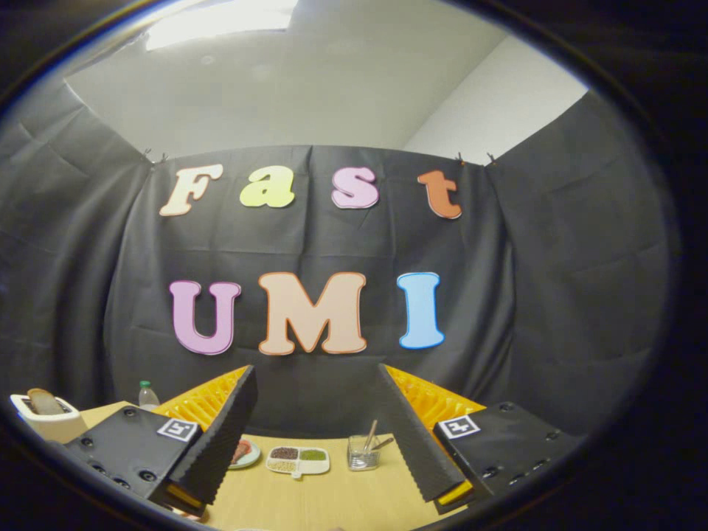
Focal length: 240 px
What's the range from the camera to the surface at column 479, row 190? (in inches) 45.7 in
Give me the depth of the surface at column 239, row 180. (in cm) 91.7 cm
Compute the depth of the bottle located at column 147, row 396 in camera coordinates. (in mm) 352 mm
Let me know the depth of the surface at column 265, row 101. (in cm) 186.6 cm
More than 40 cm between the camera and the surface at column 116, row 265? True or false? true
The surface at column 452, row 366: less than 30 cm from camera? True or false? false
